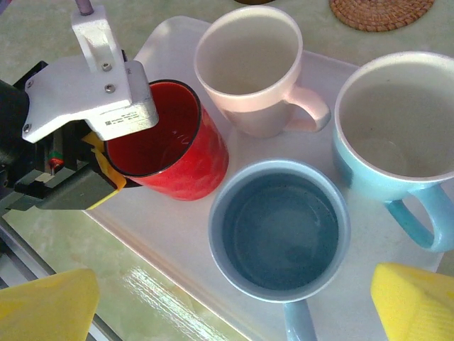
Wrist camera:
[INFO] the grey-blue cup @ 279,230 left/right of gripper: Right
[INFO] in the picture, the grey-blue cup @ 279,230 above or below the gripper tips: Above
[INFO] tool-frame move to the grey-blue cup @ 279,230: Right by 4.4 centimeters; down by 8.2 centimeters; forward by 13.6 centimeters
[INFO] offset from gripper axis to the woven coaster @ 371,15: Right by 15.2 centimeters; up by 10.0 centimeters
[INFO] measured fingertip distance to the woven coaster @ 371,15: 32.6 centimeters
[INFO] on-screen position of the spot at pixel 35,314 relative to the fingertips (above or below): Below
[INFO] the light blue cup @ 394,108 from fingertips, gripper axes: Right by 12.4 centimeters; up by 2.8 centimeters; forward by 14.0 centimeters
